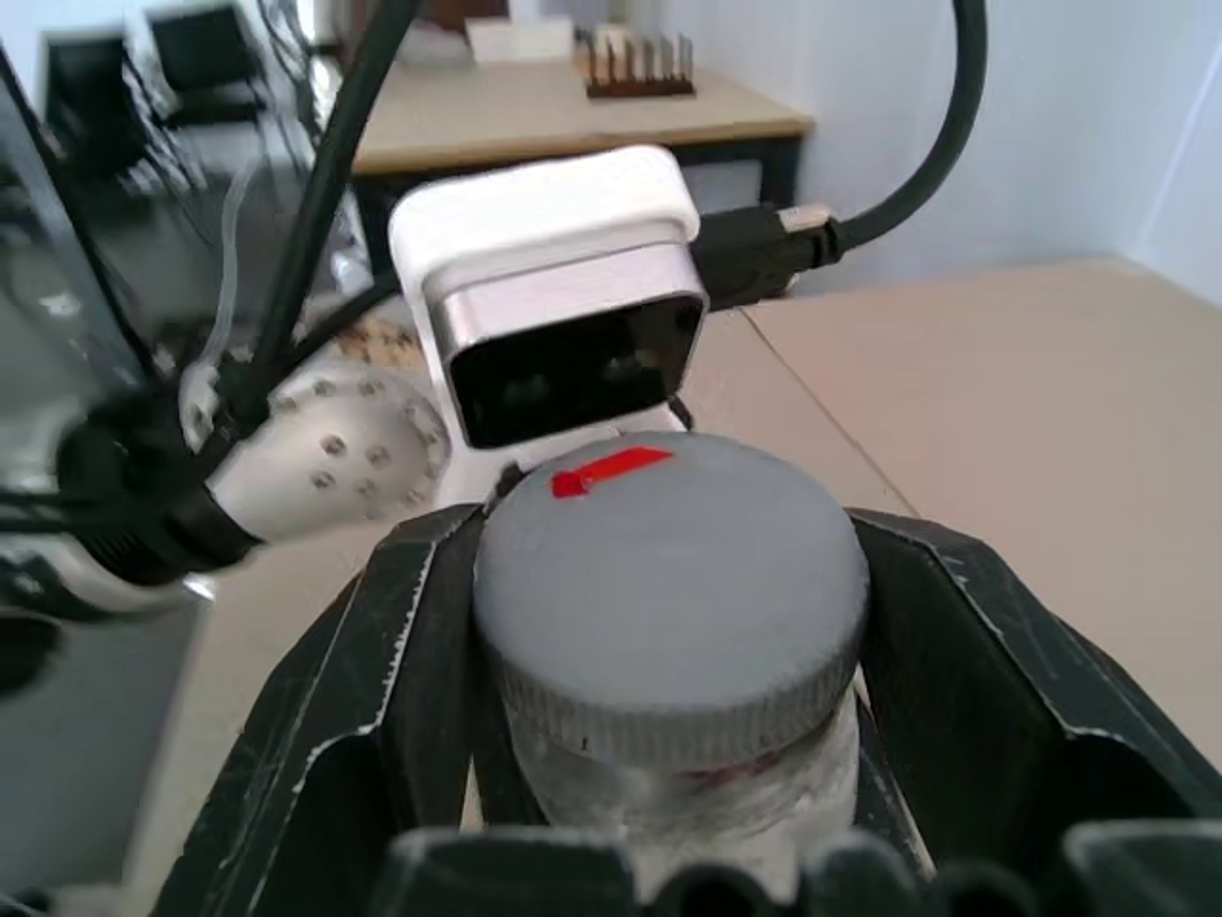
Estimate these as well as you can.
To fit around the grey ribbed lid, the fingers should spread 0.043 m.
